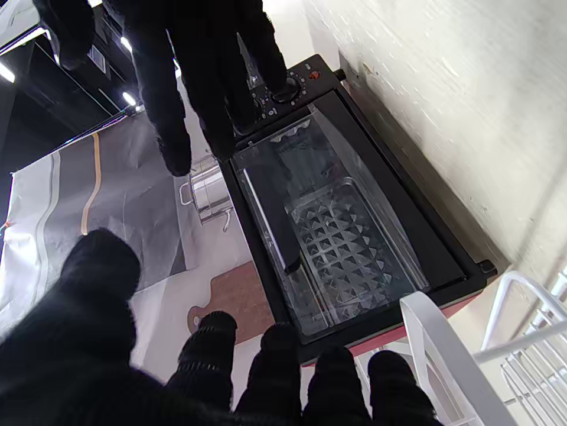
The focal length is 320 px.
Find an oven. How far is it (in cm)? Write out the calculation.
Position in the image: (354, 246)
Edges: (254, 264), (400, 166)
Span in pixels = √((400 - 254)² + (264 - 166)²) = 176 px
Physical span ≈ 17.8 cm
Depth = focal length · physical span / span in pixels = 320 · 17.8 / 176 = 32.4 cm
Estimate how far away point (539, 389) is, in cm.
27.6
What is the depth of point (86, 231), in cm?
95.4
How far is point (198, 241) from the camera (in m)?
0.746
